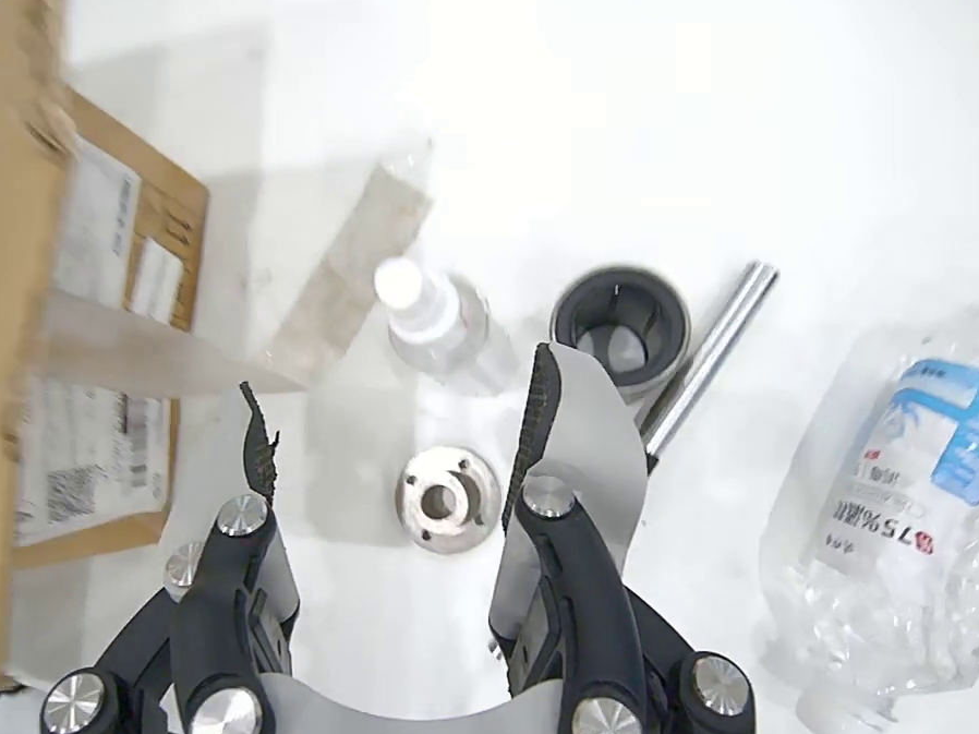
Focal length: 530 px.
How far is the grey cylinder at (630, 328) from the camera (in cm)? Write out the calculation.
True size ≈ 5.2 cm
Edge pixels: (575, 282), (680, 370)
Size in pixels = √((680 − 575)² + (370 − 282)²) = 137 px
Depth = focal length × true size / size in pixels = 530 × 5.2 / 137 = 20.1 cm
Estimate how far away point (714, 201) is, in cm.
25.7
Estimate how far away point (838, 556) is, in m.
0.188
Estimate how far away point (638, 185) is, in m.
0.270
